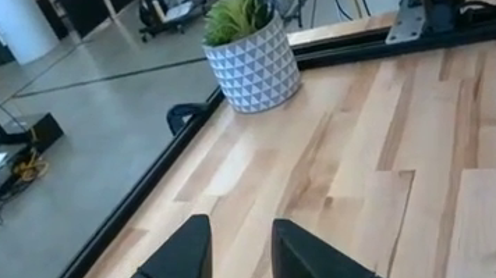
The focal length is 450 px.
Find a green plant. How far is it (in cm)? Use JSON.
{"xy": [241, 14], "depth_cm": 69.3}
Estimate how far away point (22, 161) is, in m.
3.371
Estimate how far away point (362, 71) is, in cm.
70.2
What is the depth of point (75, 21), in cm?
521.5
